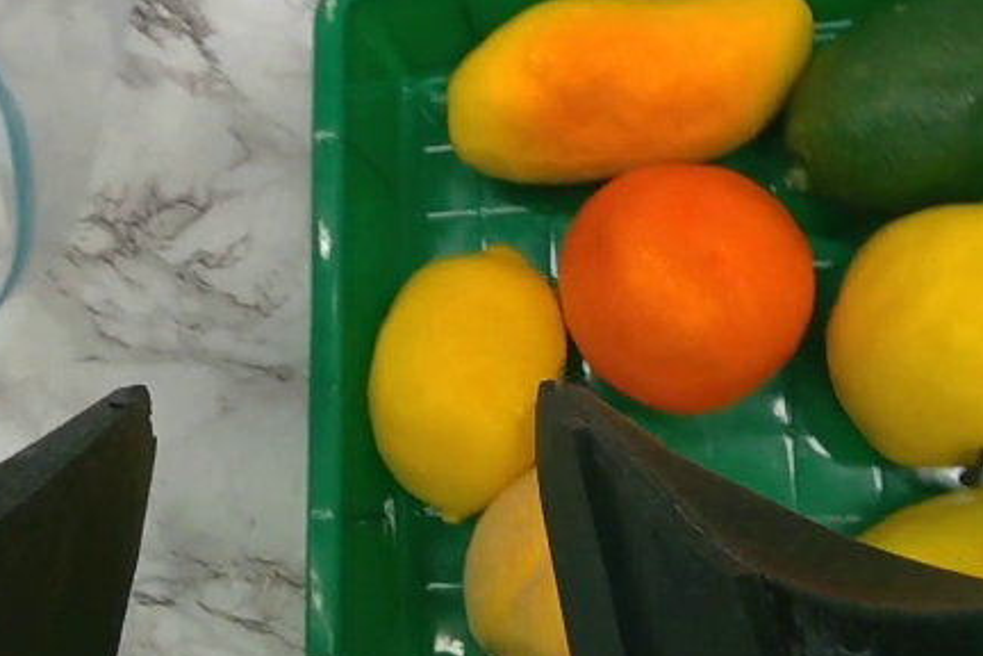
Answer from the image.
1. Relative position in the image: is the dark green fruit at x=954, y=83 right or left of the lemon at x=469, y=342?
Right.
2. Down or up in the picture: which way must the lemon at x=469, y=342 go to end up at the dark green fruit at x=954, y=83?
Up.
